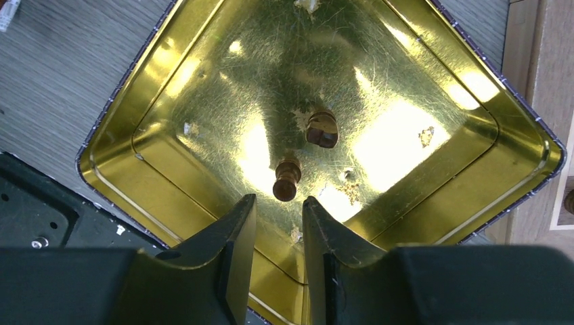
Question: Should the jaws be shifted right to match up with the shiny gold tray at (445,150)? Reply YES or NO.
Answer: YES

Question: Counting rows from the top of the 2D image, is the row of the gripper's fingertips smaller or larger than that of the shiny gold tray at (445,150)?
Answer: larger

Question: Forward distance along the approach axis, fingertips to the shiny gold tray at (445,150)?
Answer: roughly 36 mm

